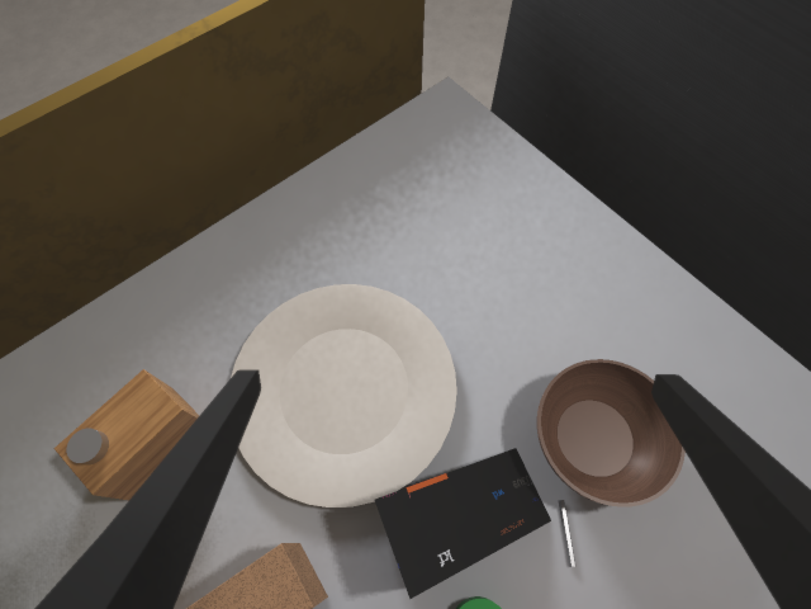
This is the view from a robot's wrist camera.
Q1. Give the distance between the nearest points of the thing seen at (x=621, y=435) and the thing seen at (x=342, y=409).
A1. 81 mm

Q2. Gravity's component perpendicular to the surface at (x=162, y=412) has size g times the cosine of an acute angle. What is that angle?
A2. 0 deg

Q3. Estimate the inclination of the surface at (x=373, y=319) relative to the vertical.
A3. 74 deg

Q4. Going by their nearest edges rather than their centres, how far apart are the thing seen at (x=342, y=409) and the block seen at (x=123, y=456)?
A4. 25 mm

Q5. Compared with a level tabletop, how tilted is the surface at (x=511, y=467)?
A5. 35 deg

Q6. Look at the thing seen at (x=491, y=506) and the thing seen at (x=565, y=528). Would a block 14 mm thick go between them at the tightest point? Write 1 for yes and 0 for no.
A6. 0

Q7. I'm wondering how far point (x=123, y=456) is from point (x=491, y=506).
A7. 328 mm

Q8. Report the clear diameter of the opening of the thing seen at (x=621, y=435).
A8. 128 mm

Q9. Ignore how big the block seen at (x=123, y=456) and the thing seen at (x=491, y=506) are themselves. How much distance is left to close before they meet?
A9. 195 mm

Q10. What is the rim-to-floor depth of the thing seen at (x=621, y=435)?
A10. 44 mm

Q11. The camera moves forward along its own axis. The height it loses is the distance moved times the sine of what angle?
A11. 65 deg

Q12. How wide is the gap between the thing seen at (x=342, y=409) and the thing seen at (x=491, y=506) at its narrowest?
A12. 5 mm

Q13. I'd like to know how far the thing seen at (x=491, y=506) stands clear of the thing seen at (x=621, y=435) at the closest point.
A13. 30 mm

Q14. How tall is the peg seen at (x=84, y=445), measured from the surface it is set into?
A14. 12 mm

